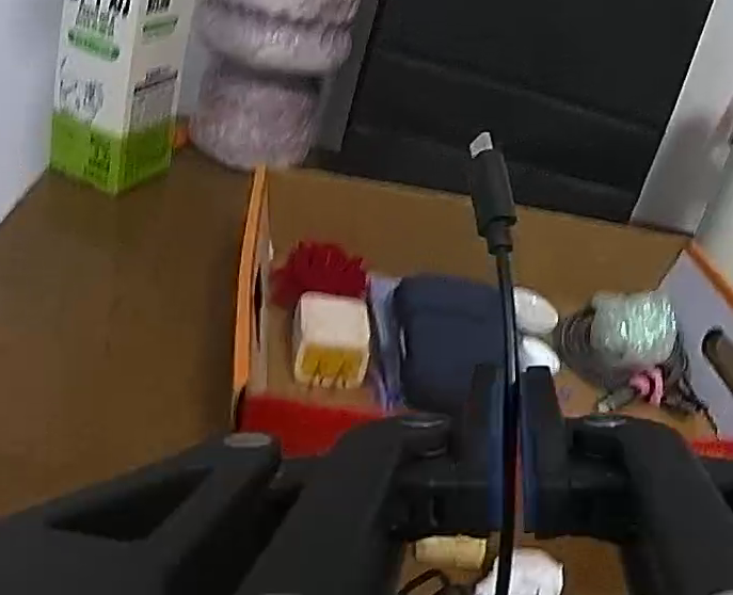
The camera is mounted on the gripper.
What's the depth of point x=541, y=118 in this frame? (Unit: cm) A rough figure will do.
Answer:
62
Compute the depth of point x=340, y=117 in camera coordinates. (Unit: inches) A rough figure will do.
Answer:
29
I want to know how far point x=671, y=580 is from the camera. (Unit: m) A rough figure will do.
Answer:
0.06
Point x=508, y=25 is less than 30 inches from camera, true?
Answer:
Yep.
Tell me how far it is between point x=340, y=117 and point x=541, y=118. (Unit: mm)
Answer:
204
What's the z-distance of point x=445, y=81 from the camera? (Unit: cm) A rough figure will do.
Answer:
61
